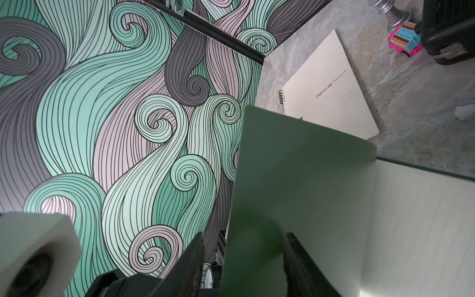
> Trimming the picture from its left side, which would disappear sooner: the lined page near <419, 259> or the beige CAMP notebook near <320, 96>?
the beige CAMP notebook
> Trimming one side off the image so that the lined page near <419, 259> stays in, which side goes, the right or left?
left
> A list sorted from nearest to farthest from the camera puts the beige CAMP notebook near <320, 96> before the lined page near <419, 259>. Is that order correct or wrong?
wrong
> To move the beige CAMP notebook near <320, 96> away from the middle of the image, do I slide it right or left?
right
